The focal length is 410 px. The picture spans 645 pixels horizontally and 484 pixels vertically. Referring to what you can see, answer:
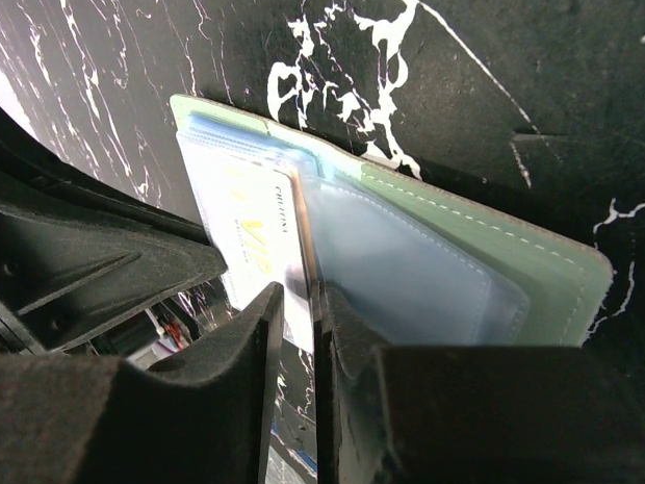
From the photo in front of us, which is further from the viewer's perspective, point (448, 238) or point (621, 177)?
point (448, 238)

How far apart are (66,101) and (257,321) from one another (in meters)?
0.329

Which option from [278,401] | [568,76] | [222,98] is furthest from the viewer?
[278,401]

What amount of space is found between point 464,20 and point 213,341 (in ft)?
0.263

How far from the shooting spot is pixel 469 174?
89 mm

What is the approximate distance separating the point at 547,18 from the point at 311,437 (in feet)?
0.900

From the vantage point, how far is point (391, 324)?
129 mm

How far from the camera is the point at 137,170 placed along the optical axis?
0.272 m

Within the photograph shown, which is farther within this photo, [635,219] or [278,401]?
[278,401]

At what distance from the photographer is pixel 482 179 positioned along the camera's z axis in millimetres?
87

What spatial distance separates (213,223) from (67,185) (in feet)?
0.193

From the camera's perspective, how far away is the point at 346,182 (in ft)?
0.389

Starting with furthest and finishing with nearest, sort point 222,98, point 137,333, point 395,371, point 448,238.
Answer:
point 137,333
point 222,98
point 448,238
point 395,371

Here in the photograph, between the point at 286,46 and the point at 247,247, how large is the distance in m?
0.082

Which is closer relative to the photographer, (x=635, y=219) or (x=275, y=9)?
(x=635, y=219)

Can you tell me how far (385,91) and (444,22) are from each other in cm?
2.1

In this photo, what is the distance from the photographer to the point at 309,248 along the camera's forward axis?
145 mm

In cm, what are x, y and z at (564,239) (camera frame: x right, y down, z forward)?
(4.7, 0.0, 7.8)

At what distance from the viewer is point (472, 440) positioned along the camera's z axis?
1.19 inches

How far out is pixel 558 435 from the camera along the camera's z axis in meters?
0.031

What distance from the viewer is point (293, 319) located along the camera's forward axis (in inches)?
6.82

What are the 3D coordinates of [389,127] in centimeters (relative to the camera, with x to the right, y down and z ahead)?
(1.6, -2.8, 9.9)

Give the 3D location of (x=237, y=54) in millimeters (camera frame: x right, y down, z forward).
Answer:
(-27, -60, 130)
